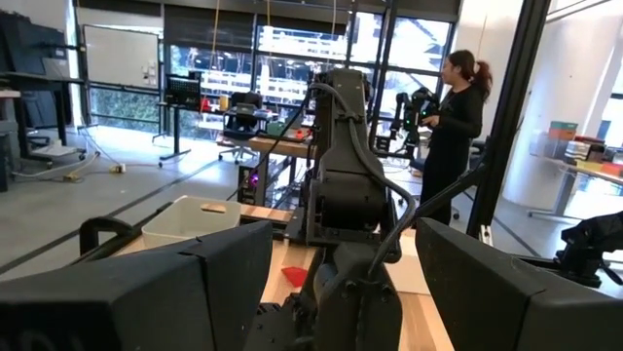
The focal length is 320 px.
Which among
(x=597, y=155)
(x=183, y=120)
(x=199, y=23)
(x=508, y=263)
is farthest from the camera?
(x=183, y=120)

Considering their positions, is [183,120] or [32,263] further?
[183,120]

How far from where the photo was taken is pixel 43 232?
7.436ft

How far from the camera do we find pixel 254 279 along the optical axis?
3.36 inches

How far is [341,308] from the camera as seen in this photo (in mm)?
221

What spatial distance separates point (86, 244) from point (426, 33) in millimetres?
4363

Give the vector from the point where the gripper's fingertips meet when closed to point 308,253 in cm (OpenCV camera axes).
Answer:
(-2.5, 14.6, 58.6)

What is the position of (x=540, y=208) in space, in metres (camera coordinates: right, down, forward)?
(2.606, 0.339, 3.601)

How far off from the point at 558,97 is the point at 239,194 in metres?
3.566

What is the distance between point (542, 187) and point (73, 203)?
4.813 meters

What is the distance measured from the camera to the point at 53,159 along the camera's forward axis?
138.66 inches

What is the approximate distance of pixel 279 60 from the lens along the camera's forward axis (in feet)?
13.999

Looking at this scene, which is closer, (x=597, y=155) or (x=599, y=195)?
(x=597, y=155)

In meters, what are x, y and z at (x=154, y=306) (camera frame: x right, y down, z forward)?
(-0.023, 0.018, 0.044)

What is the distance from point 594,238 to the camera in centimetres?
66.2

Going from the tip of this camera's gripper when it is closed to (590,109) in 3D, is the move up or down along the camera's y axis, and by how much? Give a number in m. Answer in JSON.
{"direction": "up", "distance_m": 0.744}

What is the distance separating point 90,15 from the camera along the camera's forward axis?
441.0 centimetres

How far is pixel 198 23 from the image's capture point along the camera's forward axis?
4251 mm

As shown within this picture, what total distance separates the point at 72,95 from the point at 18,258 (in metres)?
3.222

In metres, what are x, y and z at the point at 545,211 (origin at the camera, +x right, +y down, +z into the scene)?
(2.656, 0.372, 3.592)

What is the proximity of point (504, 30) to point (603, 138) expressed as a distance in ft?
5.298

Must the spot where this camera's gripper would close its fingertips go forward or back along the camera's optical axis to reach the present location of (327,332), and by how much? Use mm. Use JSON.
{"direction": "forward", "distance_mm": 109}

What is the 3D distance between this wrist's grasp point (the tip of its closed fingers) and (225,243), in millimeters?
46

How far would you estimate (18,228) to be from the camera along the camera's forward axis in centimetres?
228.7

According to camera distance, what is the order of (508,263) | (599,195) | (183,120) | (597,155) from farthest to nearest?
(183,120) → (599,195) → (597,155) → (508,263)

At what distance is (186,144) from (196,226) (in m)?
4.400
